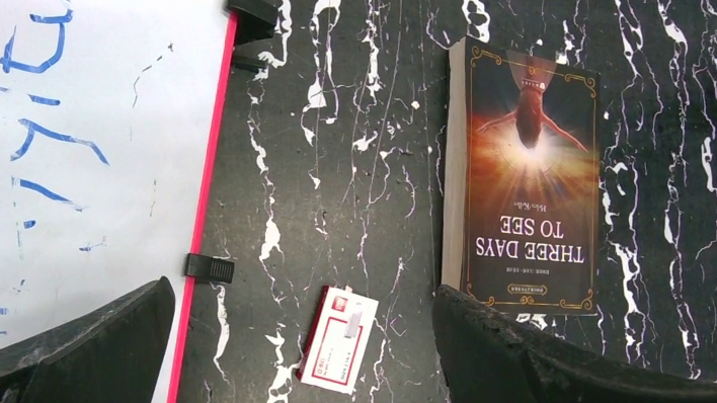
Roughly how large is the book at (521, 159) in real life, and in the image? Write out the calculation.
Physical size ≈ 20.8 cm
Edge pixels: (518, 313), (524, 55)
Apparent size = √((524 − 518)² + (313 − 55)²) = 258 px
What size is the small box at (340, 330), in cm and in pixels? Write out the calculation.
Physical size ≈ 6.8 cm
Edge pixels: (323, 387), (352, 292)
Apparent size = √((352 − 323)² + (387 − 292)²) = 99 px
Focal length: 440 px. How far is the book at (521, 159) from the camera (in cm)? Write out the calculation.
Distance = focal length × physical size / apparent size = 440 × 20.8 / 258 = 35.5 cm
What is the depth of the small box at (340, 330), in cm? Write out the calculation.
Distance = focal length × physical size / apparent size = 440 × 6.8 / 99 = 30.2 cm
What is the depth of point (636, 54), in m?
0.398
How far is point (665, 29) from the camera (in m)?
0.409
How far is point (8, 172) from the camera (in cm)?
17.8
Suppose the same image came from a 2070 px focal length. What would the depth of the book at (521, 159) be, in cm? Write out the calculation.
Distance = focal length × physical size / apparent size = 2070 × 20.8 / 258 = 166.9 cm
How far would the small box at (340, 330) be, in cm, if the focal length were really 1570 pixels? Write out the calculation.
Distance = focal length × physical size / apparent size = 1570 × 6.8 / 99 = 107.8 cm
